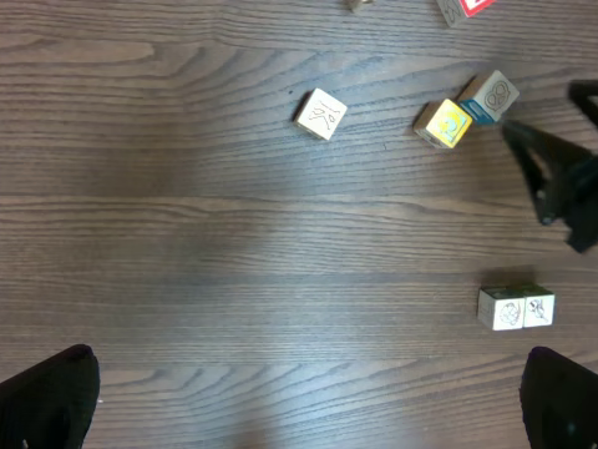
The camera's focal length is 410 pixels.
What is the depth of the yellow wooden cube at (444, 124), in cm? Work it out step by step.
Physical size: about 3.7 cm
Opposite edges: (425, 110), (461, 137)
Size in pixels = sqrt((461 - 425)^2 + (137 - 110)^2) = 45 px
Distance from the camera = focal length * physical size / size in pixels = 410 * 3.7 / 45 = 33.7 cm
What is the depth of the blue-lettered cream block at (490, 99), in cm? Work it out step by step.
Physical size: about 3.7 cm
Opposite edges: (472, 81), (504, 113)
Size in pixels = sqrt((504 - 472)^2 + (113 - 81)^2) = 45 px
Distance from the camera = focal length * physical size / size in pixels = 410 * 3.7 / 45 = 33.7 cm
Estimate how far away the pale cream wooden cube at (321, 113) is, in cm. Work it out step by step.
Physical size: about 3.2 cm
Opposite edges: (311, 131), (332, 96)
Size in pixels = sqrt((332 - 311)^2 + (131 - 96)^2) = 41 px
Distance from the camera = focal length * physical size / size in pixels = 410 * 3.2 / 41 = 32.0 cm
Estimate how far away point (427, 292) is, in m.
0.39
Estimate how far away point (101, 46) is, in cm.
31.4
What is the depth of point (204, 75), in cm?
32.7
